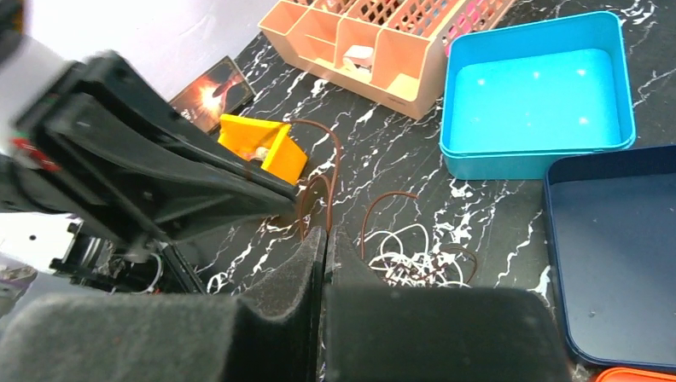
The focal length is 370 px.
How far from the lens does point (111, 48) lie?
670 mm

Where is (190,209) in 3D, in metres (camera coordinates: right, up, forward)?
(-0.084, -0.011, 0.214)

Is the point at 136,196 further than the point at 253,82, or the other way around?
the point at 253,82

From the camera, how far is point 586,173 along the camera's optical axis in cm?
37.1

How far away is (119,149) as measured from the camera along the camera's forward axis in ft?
0.58

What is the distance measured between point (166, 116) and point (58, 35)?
596mm

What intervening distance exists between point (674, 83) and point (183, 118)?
499 mm

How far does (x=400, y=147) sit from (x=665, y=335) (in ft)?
1.09

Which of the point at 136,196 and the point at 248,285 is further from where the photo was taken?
the point at 248,285

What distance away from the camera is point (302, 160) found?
1.821 ft

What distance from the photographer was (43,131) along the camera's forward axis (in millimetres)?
161

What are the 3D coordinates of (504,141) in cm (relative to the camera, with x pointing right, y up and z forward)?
(20.3, 6.1, 44.3)

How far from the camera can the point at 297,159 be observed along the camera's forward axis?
0.55 meters

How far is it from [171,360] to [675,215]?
1.484 ft

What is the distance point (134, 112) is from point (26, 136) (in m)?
0.04

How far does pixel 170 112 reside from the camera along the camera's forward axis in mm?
204

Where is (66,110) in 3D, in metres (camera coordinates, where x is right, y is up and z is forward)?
(-0.121, 0.036, 0.166)

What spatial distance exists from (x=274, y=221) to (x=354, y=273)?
45.9 centimetres

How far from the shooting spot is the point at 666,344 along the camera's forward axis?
0.985 ft

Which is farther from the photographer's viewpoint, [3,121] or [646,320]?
[646,320]

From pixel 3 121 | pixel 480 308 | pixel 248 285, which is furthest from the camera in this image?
pixel 248 285

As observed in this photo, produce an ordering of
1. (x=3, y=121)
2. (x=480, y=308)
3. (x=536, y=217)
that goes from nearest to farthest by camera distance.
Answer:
(x=480, y=308) < (x=3, y=121) < (x=536, y=217)

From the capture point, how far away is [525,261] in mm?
376
